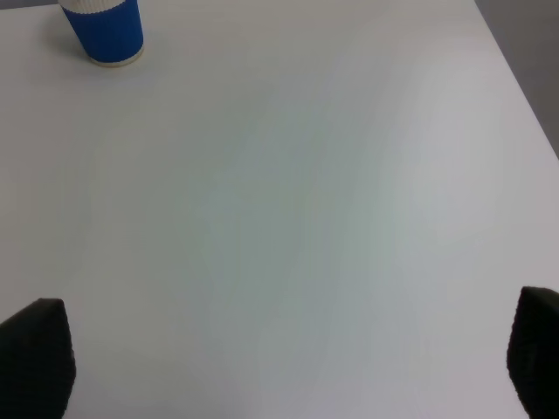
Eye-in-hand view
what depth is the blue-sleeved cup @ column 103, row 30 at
Roughly 471 mm
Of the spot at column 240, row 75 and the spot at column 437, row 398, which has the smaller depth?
The spot at column 437, row 398
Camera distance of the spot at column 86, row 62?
Roughly 521 mm
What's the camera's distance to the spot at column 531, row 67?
Roughly 521 mm
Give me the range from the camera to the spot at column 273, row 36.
Roughly 535 mm
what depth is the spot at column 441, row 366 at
Roughly 317 mm
